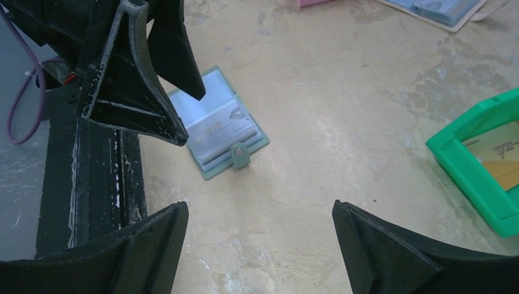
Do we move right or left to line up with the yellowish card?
right
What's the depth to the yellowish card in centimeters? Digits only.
32.1
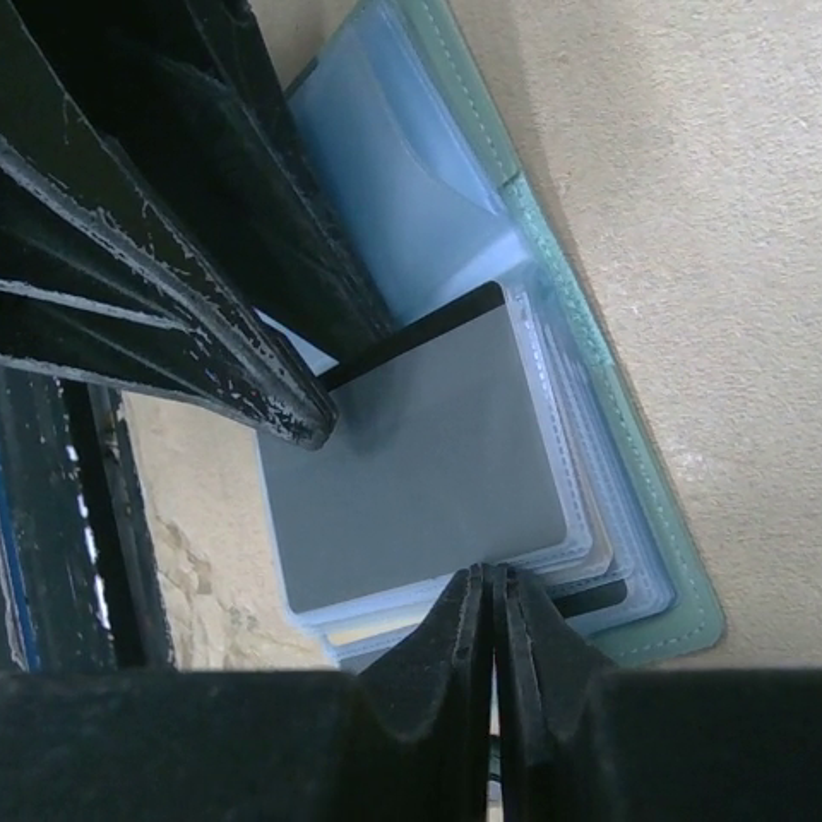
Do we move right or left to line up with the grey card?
left
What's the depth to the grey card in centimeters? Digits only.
16.2
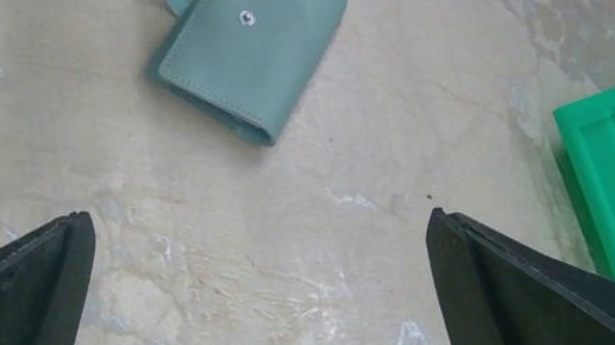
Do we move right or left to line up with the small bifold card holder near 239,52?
left
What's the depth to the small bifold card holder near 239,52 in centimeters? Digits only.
31.4
